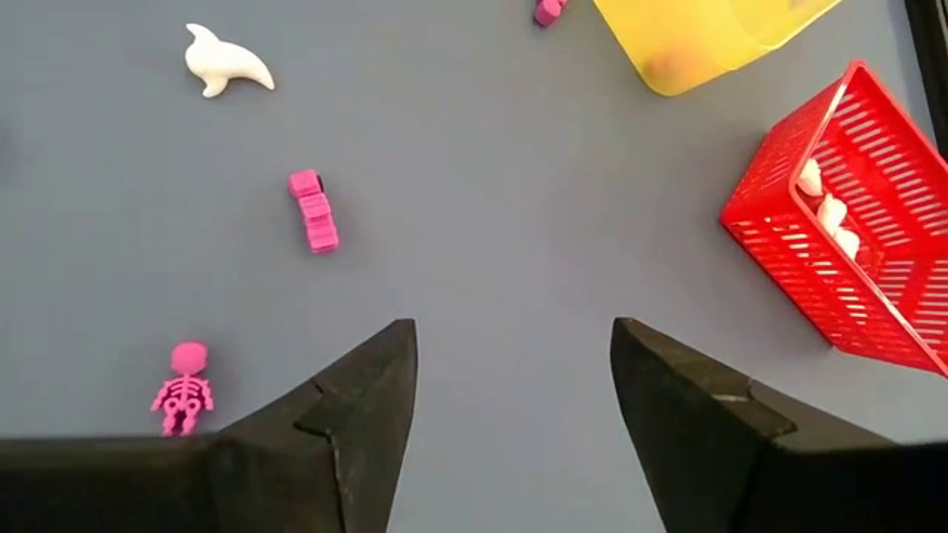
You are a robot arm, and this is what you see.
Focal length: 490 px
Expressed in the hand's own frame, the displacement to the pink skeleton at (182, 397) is 11.1 centimeters to the left, 4.6 centimeters down and 4.4 centimeters forward.
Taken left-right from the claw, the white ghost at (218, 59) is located 11.2 centimeters to the left.
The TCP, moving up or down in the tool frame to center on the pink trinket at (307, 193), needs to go 1.5 centimeters up.
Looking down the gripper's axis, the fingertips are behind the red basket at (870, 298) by 13.1 centimeters.
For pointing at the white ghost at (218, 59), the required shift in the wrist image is up.
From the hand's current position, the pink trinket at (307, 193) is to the left.
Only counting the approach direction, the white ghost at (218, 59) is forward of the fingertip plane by 11.1 centimeters.
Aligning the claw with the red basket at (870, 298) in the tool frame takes 19.4 centimeters to the right and 4.7 centimeters down.
